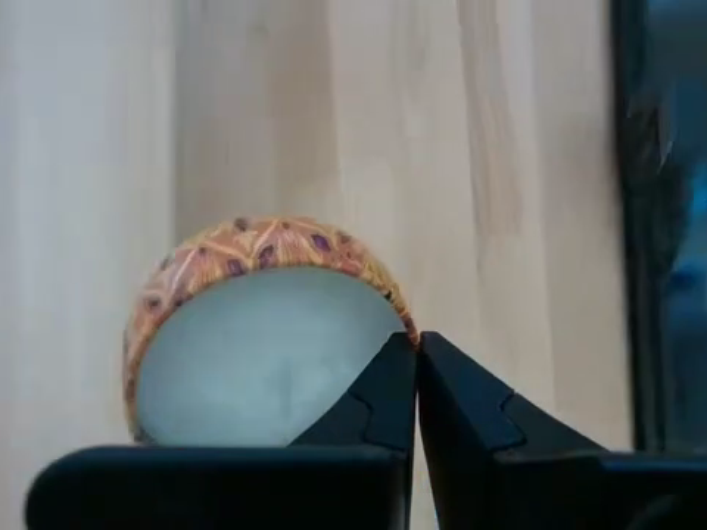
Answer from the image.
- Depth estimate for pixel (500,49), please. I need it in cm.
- 33.4 centimetres.
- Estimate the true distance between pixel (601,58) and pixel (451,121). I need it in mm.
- 112 millimetres.
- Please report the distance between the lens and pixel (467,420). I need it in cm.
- 6.5 centimetres.
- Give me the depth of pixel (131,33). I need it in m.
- 0.372 metres.
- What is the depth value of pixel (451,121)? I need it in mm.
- 338 millimetres.
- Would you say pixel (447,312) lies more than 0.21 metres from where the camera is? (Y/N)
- Y.
